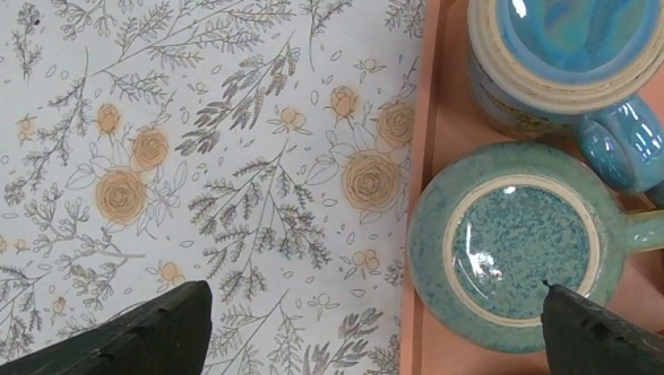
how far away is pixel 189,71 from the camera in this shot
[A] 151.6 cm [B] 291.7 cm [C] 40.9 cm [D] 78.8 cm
C
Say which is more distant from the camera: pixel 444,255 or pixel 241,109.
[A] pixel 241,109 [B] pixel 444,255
A
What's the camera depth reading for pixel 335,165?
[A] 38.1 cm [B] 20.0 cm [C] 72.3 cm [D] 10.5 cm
A
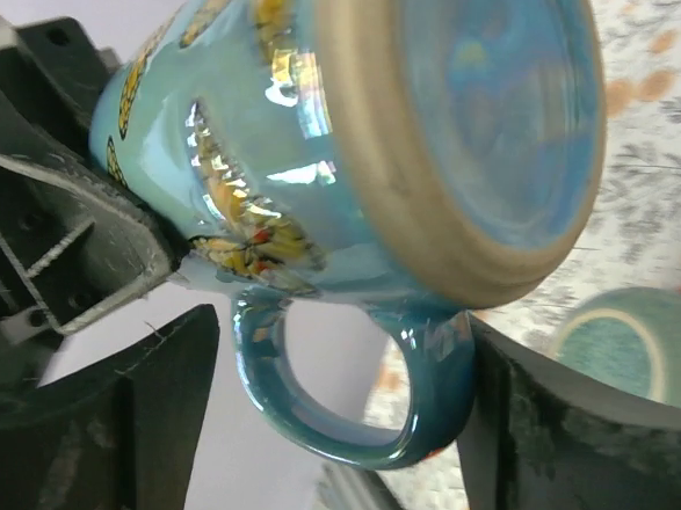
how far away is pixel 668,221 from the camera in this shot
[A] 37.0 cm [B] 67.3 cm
A
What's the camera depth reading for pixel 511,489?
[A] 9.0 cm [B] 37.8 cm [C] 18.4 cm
A
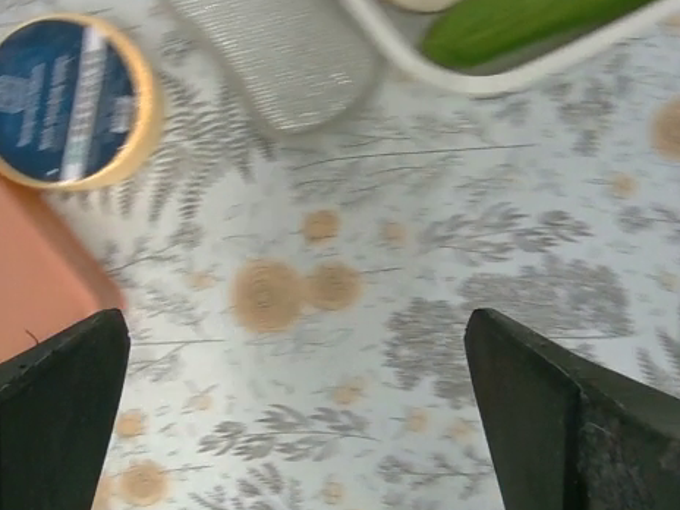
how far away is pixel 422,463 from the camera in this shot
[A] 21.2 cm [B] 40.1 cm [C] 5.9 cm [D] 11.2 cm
B
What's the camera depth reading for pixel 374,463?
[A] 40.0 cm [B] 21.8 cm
A
